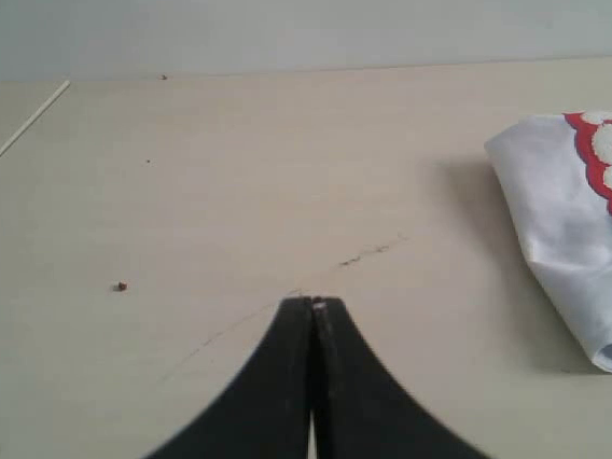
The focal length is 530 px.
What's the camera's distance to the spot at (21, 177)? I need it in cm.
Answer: 50.3
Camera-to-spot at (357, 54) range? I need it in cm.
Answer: 64.2
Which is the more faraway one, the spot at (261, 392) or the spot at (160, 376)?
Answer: spot at (160, 376)
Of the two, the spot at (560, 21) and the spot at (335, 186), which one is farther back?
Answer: spot at (560, 21)
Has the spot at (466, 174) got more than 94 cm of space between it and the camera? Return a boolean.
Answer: False
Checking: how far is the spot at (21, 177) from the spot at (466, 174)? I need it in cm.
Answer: 41.0
